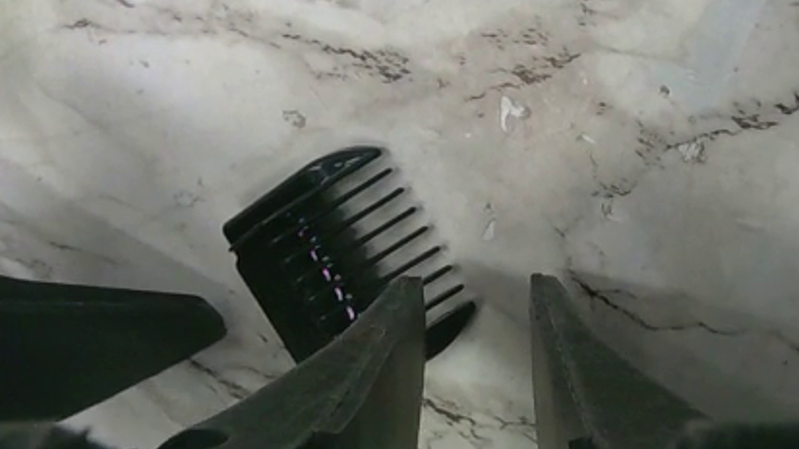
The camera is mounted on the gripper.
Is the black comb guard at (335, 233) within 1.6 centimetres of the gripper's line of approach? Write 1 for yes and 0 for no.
0
